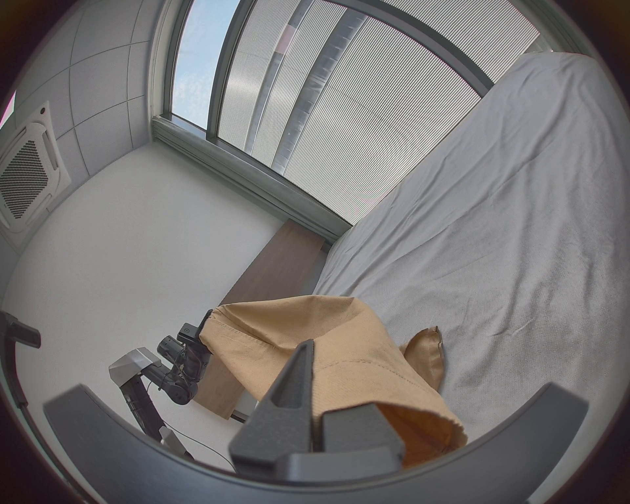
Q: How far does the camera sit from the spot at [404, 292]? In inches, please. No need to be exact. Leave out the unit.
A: 16
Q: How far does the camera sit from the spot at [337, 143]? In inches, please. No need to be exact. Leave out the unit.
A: 42
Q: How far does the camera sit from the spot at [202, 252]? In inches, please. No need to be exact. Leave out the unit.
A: 44
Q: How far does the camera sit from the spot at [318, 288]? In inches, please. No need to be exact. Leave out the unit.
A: 44
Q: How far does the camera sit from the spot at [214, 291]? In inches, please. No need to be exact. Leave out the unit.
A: 40
